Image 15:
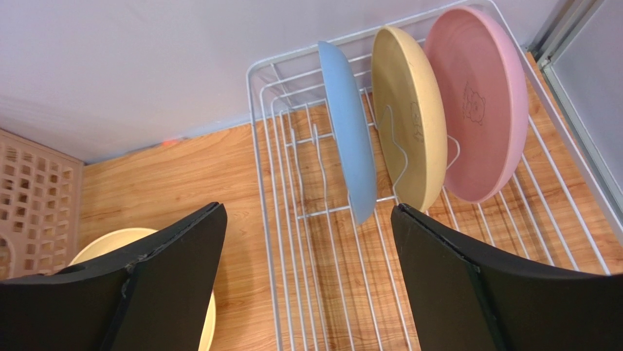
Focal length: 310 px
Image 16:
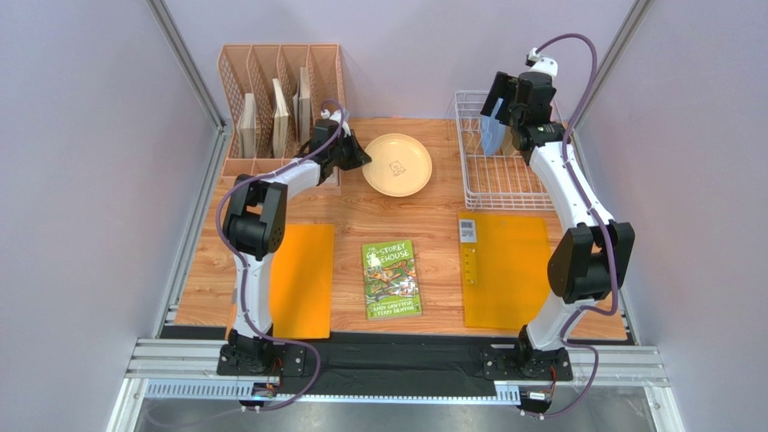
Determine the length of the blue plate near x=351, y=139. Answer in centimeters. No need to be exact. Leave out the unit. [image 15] 16
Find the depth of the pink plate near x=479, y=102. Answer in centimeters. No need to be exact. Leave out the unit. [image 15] 31
